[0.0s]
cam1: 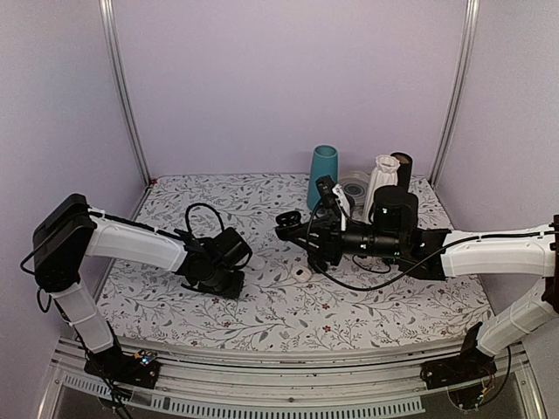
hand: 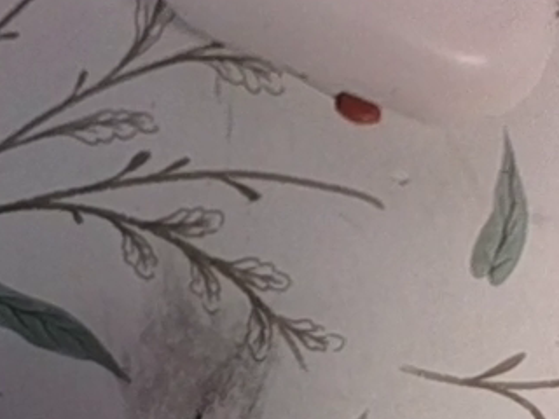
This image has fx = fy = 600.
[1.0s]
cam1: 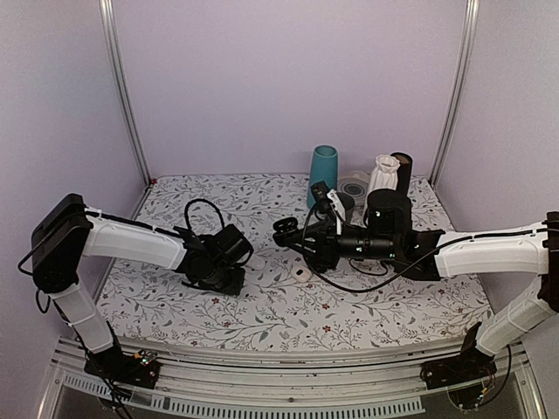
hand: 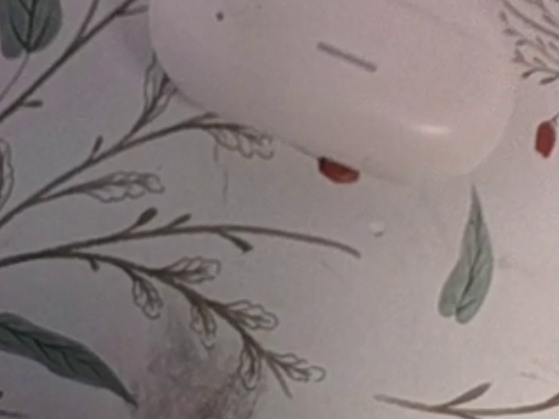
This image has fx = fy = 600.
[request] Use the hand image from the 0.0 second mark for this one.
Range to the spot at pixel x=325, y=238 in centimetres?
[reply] 9.7 centimeters
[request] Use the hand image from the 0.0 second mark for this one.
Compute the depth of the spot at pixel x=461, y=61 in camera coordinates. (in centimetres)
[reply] 8.2 centimeters
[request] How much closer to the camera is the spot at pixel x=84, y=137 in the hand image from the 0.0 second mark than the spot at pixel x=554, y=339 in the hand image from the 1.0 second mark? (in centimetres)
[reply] 3.0 centimeters
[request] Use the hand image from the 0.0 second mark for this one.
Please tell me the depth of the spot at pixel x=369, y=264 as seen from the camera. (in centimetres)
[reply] 9.8 centimeters
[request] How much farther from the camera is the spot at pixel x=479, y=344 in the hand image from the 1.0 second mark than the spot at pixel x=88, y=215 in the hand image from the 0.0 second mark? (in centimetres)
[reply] 2.7 centimeters
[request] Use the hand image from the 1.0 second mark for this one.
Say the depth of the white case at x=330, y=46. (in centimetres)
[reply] 9.1 centimeters
